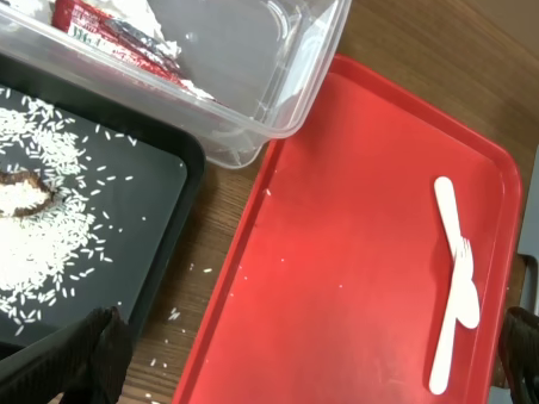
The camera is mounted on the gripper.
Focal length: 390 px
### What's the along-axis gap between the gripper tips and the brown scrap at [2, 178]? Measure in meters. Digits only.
0.156

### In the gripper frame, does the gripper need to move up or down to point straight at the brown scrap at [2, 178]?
down

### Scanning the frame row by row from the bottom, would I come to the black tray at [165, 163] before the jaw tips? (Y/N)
N

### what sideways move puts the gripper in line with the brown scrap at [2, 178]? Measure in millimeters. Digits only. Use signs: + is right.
-204

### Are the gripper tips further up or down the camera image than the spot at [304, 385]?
up

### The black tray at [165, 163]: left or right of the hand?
left

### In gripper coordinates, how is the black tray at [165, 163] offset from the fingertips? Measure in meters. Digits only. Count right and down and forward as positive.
(-0.123, 0.047, 0.222)

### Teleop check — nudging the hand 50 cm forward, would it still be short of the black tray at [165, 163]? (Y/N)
N

